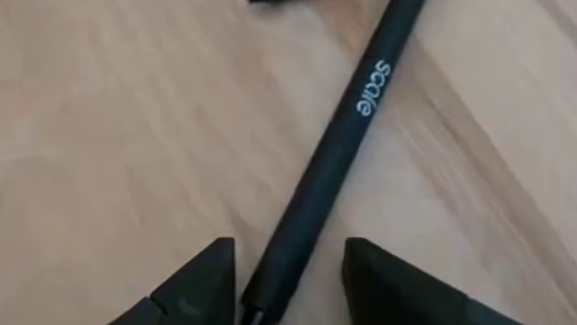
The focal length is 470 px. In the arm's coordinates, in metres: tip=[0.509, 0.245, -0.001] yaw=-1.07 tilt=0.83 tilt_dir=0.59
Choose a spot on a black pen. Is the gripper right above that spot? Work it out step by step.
Black pen: pixel (273, 284)
Going straight down, the gripper lands at: (289, 254)
Error right in the image ≈ -0.004 m
Error up in the image ≈ -0.007 m
Image right, in the arm's axes = (cos(yaw), sin(yaw)) = (cos(-1.07), sin(-1.07)) = (0.480, -0.877)
Image up, in the arm's axes = (-sin(yaw), cos(yaw)) = (0.877, 0.480)
Move = error right × image right + error up × image up = -0.004 × (0.480, -0.877) + (-0.007) × (0.877, 0.480) = (-0.008, 0.000) m
New position = tip + move = (0.509, 0.245) + (-0.008, 0.000) = (0.501, 0.245) m
Distance to move = √((-0.008)² + 0.000²) = 0.008 m
Lined up (within 0.02 m)? 0.008 < 0.02, so yes
